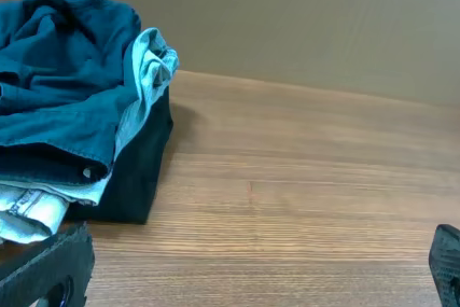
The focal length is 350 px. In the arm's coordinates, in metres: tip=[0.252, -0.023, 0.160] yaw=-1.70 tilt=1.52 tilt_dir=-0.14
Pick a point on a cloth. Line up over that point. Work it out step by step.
Cloth: pixel (21, 58)
Going straight down, the gripper lands: below the picture
Offset right in the picture ≈ -0.198 m
Offset up in the picture ≈ 0.213 m
Picture right, in the arm's axes = (cos(yaw), sin(yaw)) = (cos(-1.70), sin(-1.70)) = (-0.129, -0.992)
Picture up, in the arm's axes = (-sin(yaw), cos(yaw)) = (0.992, -0.129)
Move = offset right * picture right + offset up * picture up = -0.198 * (-0.129, -0.992) + 0.213 * (0.992, -0.129) = (0.237, 0.169) m
New position = tip + move = (0.252, -0.023) + (0.237, 0.169) = (0.489, 0.146) m
Length of the move = sqrt(0.237^2 + 0.169^2) = 0.291 m
Already lined up (within 0.02 m)? 0.291 >= 0.02, so no
